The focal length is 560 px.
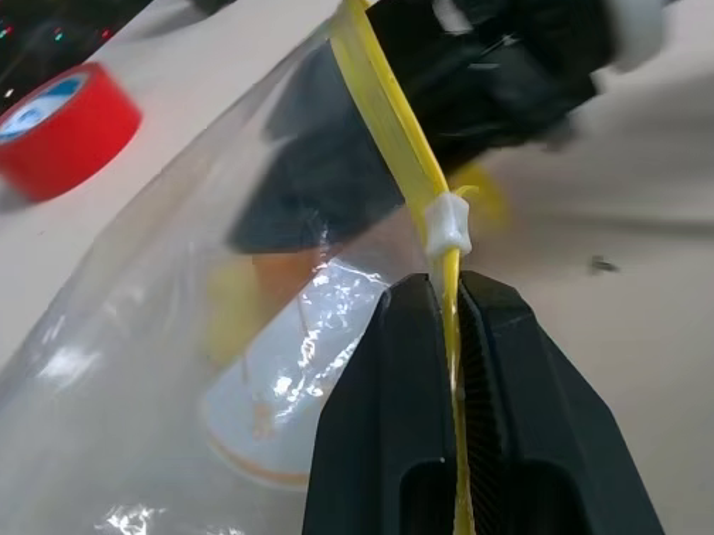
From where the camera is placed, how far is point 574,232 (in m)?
0.16

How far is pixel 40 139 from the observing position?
36.9 centimetres

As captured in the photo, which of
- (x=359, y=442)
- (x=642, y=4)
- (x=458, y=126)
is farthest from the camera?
(x=458, y=126)

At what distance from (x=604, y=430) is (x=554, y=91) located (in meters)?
0.09

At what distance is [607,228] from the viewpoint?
159 mm

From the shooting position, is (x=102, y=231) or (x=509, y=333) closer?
(x=509, y=333)

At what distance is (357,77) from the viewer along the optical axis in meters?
0.12

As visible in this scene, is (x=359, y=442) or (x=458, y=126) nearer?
(x=359, y=442)

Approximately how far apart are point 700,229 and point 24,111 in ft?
1.44

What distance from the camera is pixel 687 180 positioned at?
15.7 centimetres

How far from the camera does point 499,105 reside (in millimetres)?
131

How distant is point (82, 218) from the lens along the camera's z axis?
0.34 m

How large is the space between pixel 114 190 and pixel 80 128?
0.06m

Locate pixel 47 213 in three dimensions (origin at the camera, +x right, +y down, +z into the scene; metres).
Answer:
(-0.205, -0.036, 0.379)

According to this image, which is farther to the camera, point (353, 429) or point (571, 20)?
point (571, 20)

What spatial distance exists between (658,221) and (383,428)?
0.416 feet

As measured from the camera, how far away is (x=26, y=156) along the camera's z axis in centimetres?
37.5

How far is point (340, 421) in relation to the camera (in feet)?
0.22

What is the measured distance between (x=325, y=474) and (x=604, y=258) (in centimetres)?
12.0

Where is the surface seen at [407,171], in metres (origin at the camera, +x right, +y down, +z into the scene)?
(0.010, -0.019, 0.110)

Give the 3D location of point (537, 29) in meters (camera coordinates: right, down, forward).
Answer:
(0.040, -0.053, 0.119)

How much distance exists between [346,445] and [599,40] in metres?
0.10

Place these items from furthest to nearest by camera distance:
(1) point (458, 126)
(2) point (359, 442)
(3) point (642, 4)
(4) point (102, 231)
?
(4) point (102, 231), (1) point (458, 126), (3) point (642, 4), (2) point (359, 442)
